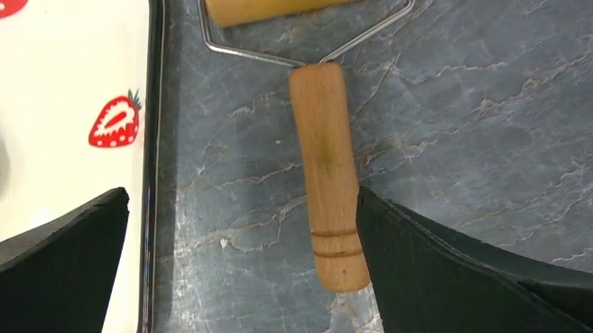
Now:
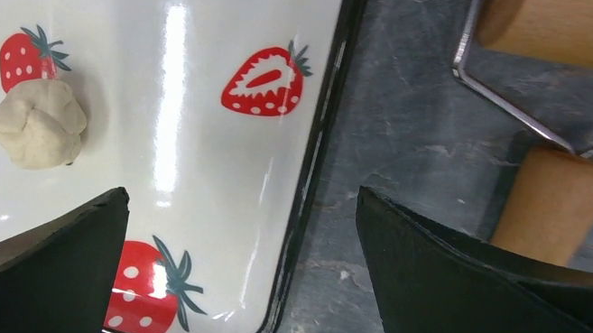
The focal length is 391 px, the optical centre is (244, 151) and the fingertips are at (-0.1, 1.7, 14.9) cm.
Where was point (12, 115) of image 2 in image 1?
out of view
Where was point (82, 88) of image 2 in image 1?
out of view
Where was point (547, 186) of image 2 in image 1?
[296, 90]
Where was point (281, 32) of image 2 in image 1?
[121, 85]
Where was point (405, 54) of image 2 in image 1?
[193, 57]
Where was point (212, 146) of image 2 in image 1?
[87, 176]
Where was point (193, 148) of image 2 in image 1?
[74, 180]
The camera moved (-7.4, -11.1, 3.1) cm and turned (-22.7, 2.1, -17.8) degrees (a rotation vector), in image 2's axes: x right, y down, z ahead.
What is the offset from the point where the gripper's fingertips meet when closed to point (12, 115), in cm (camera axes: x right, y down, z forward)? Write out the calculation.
Same point in image 1: out of view, so can't triangulate
Depth by eye ≈ 16.9 cm
Right of the camera = (x - centre x) · depth / focal length = (12 - 244) · 16.9 / 391 = -10.0 cm
Down from the camera = (y - centre y) · depth / focal length = (115 - 151) · 16.9 / 391 = -1.6 cm
Offset = (right, down, depth) - fingertips = (-10.0, -1.6, 16.9) - (-0.1, 1.7, 14.9) = (-9.9, -3.3, 2.0) cm
Between the fingers? no
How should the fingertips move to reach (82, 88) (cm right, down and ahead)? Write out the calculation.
Same point in image 1: out of view, so can't triangulate
Depth by eye ≈ 19.3 cm
Right of the camera = (x - centre x) · depth / focal length = (82 - 244) · 19.3 / 391 = -8.0 cm
Down from the camera = (y - centre y) · depth / focal length = (88 - 151) · 19.3 / 391 = -3.1 cm
Offset = (right, down, depth) - fingertips = (-8.0, -3.1, 19.3) - (-0.1, 1.7, 14.9) = (-7.9, -4.8, 4.4) cm
Between the fingers? no
